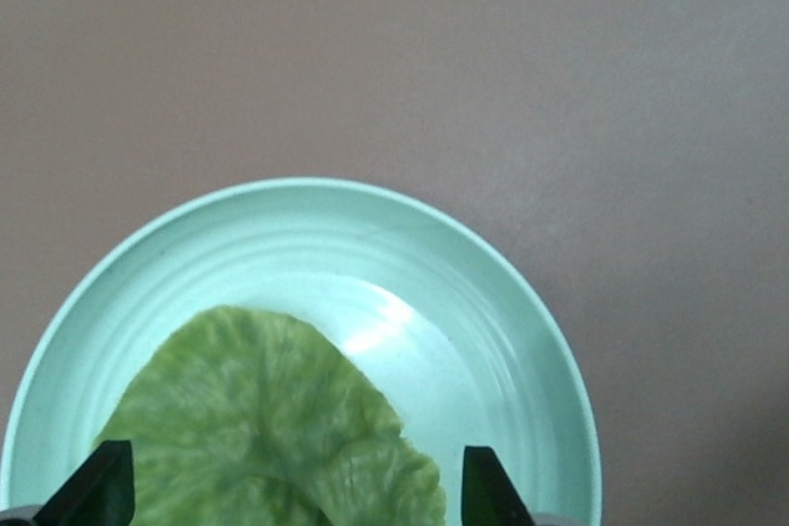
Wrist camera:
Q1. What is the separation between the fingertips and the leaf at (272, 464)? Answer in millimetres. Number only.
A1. 37

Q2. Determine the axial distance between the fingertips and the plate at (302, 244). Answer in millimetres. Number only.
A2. 68

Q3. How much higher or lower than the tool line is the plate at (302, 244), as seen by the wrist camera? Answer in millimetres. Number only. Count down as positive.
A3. -62

